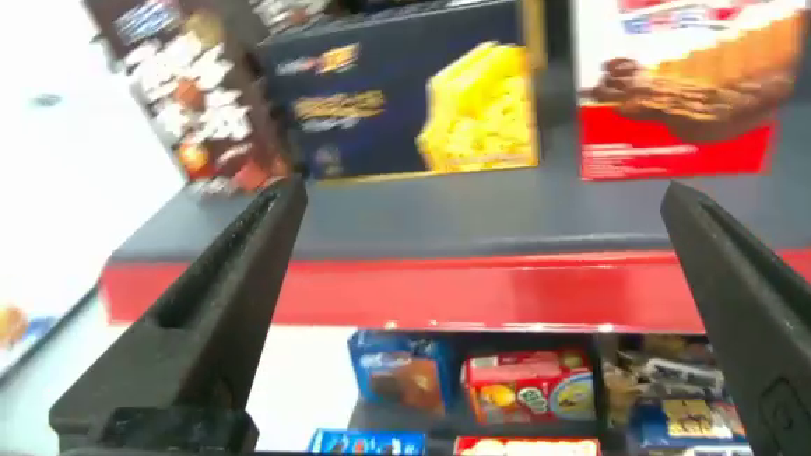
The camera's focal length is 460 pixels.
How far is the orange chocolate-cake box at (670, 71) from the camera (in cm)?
21.3
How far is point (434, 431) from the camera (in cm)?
59.7
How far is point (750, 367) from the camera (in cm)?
8.6
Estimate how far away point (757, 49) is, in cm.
21.2
